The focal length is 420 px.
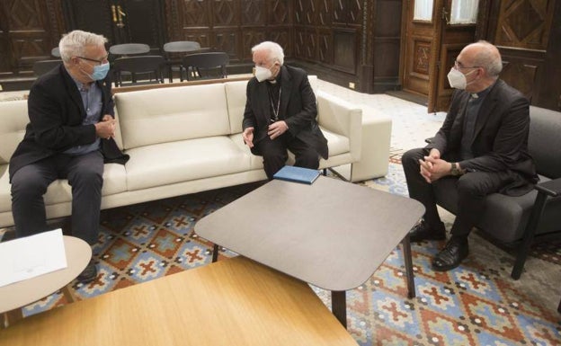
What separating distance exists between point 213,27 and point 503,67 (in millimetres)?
5000

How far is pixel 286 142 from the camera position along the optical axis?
9.22ft

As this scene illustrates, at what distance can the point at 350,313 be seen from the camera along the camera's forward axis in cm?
189

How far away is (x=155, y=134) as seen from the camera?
2.88 meters

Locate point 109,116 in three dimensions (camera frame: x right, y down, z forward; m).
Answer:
(-1.01, -0.34, 2.52)

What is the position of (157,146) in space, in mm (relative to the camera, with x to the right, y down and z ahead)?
(-821, -174, 2840)

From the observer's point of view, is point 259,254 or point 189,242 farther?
point 189,242

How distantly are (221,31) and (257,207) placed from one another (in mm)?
6326

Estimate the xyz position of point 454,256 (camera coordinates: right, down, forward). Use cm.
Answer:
(90, 43, 219)

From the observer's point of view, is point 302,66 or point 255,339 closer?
point 255,339

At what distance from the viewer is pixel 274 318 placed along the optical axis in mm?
1354

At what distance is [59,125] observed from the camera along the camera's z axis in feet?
7.63

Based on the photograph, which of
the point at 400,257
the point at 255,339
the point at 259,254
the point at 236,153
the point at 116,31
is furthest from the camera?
the point at 116,31

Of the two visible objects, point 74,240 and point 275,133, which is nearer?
point 74,240

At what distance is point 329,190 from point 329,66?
528 centimetres

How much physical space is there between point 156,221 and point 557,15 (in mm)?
3408

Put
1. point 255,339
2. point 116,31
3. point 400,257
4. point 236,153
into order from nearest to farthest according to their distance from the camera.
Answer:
1. point 255,339
2. point 400,257
3. point 236,153
4. point 116,31

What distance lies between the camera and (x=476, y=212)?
2.08 m

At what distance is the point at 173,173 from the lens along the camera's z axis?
2.54m

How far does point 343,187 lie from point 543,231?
1001 mm

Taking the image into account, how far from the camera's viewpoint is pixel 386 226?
1703 mm

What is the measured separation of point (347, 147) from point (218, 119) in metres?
0.93

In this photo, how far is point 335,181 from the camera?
216 cm
